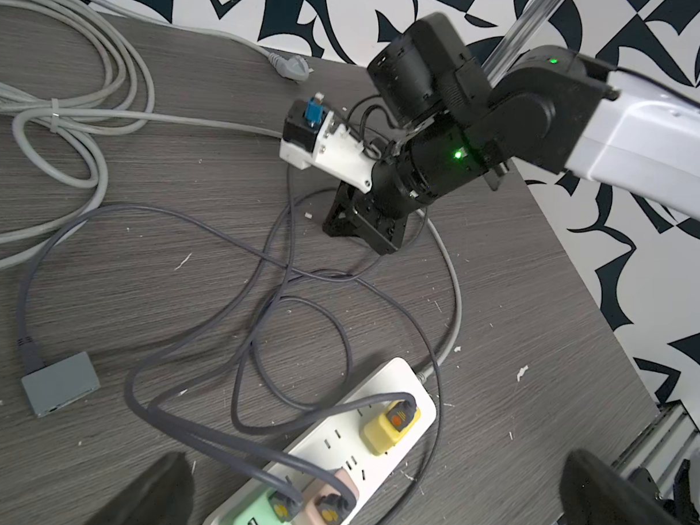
Q1. I'd like the distance from the camera to the flat grey adapter near x=60, y=382. Give it in metres. Round it. Answer in a sentence.
A1. By my estimate, the flat grey adapter near x=60, y=382 is 0.29 m from the camera.

Q2. I'd like the distance from the camera to the spot at pixel x=257, y=213. Give it in metres. Round it. Answer in a sentence.
A2. The spot at pixel x=257, y=213 is at a depth of 0.45 m.

Q3. What's the distance to the spot at pixel x=435, y=40 from the camera position (metres)? Round it. Answer in a sentence.
A3. Measured from the camera, the spot at pixel x=435, y=40 is 0.27 m away.

Q4. For the spot at pixel x=289, y=288 and the spot at pixel x=247, y=115, whose distance to the camera is larger? Answer in a sentence.
A4. From the camera's viewpoint, the farther of the spot at pixel x=289, y=288 and the spot at pixel x=247, y=115 is the spot at pixel x=247, y=115.

Q5. Range to the spot at pixel x=218, y=292 (metres)? Round it. Answer in a sentence.
A5. The spot at pixel x=218, y=292 has a depth from the camera of 0.39 m.

Q6. What's the z-distance of the spot at pixel x=304, y=422 from the camera (metres)? Round it. Answer in a sentence.
A6. Seen from the camera, the spot at pixel x=304, y=422 lies at a depth of 0.34 m.

Q7. Taking depth into account, what's the distance between the spot at pixel x=218, y=292 and the flat grey adapter near x=60, y=382 (metres)? Round it. Answer in a sentence.
A7. Going straight from the spot at pixel x=218, y=292 to the flat grey adapter near x=60, y=382 covers 0.14 m.

Q8. Say the depth of the spot at pixel x=645, y=188. Give it in metres. Round it. Answer in a sentence.
A8. Relative to the camera, the spot at pixel x=645, y=188 sits at a depth of 0.24 m.

